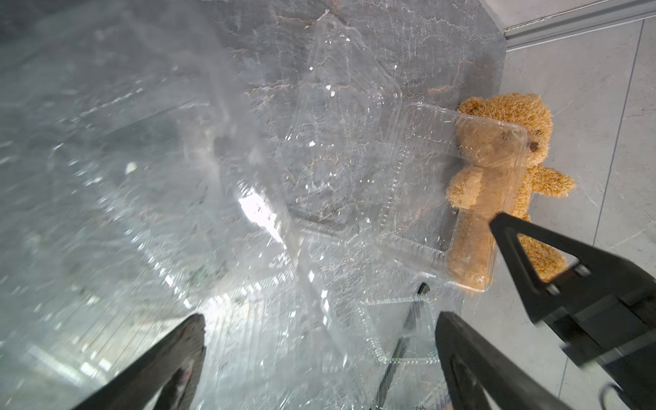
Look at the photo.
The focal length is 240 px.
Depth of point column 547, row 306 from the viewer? 168 mm.
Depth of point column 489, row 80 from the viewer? 461 mm.
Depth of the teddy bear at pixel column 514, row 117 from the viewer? 356 mm.
